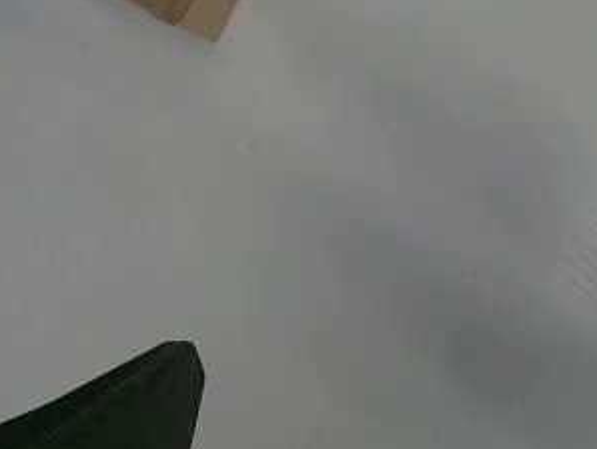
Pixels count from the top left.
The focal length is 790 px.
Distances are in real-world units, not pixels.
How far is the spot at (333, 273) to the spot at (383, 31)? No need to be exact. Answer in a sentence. It comes to 5 inches.
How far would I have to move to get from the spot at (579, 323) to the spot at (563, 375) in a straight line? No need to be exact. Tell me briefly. About 1 inch apart.
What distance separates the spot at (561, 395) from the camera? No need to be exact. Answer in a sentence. That's 13 inches.
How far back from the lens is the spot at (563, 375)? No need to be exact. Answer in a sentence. I'd say 13 inches.
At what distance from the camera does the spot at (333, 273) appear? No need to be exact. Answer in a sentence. Its depth is about 15 inches.
